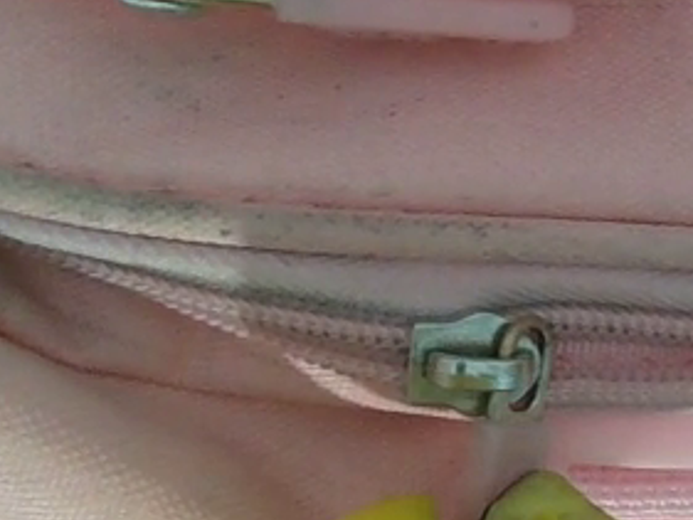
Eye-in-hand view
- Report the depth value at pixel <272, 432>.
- 9.5cm
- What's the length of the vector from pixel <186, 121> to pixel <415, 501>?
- 3.9cm
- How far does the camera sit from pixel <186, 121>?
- 8.6cm
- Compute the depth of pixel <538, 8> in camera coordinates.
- 8.3cm
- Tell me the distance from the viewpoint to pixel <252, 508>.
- 9.4cm
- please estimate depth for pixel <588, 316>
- 8.7cm
